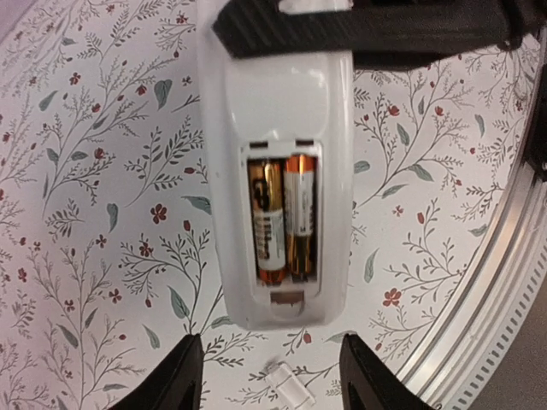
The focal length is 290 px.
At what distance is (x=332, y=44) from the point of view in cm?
6.8

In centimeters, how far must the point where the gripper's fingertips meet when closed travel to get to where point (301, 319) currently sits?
2.1

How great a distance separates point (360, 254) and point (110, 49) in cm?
34.6

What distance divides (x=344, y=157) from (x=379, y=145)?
19.3 cm

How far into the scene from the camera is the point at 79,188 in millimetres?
254

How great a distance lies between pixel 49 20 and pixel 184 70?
264 millimetres

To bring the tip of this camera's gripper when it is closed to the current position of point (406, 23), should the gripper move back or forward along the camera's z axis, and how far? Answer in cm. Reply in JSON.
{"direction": "back", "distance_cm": 3.1}

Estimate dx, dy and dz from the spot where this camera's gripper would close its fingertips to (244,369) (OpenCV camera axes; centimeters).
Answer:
(-2.5, 10.2, 14.4)

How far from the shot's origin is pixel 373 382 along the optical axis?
0.06 meters

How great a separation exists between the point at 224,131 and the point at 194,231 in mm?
181

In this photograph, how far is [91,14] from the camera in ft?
0.91

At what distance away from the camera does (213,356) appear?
238 mm

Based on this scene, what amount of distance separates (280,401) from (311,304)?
0.645 feet

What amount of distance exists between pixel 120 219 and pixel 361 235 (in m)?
0.22

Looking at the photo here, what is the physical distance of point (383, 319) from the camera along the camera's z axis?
242mm

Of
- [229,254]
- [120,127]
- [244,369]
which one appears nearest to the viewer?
[229,254]

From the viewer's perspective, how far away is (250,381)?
0.23 meters

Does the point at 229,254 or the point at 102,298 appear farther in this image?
the point at 102,298

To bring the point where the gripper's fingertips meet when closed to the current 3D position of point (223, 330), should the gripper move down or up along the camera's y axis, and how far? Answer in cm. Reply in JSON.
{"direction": "down", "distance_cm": 6.4}

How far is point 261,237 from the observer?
0.10 m

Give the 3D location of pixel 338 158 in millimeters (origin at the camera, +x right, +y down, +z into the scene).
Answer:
(21, -13, 88)

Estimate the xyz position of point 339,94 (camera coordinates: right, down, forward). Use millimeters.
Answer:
(20, -31, 81)

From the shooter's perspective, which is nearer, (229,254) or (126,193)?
(229,254)

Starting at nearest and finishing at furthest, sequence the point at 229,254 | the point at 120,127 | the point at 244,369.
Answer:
1. the point at 229,254
2. the point at 244,369
3. the point at 120,127

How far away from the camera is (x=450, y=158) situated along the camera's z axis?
260 mm

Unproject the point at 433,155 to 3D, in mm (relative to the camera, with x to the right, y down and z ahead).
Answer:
(163, -46, 260)
